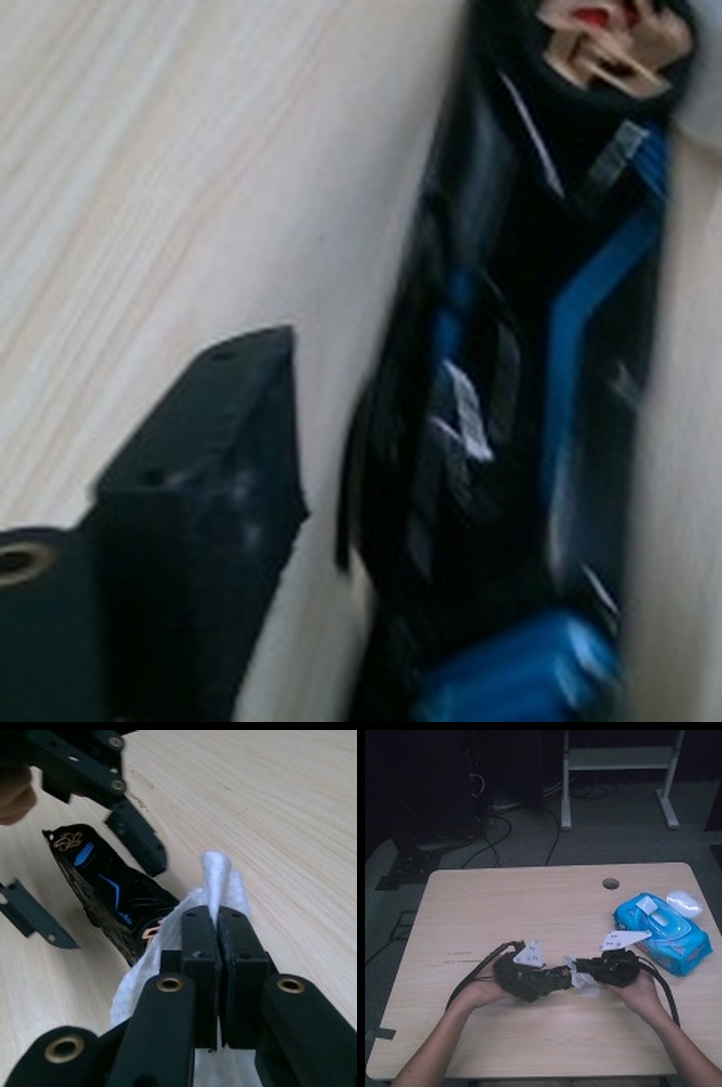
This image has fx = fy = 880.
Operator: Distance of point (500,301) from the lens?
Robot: Relative to the camera, point (500,301) sits at a depth of 9.0 cm.
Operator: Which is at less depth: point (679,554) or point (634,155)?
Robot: Of point (679,554) and point (634,155), the lower depth value goes to point (634,155).
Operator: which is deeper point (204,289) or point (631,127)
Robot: Looking at point (204,289) and point (631,127), the one further back is point (204,289).
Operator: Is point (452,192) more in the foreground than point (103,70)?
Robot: Yes.
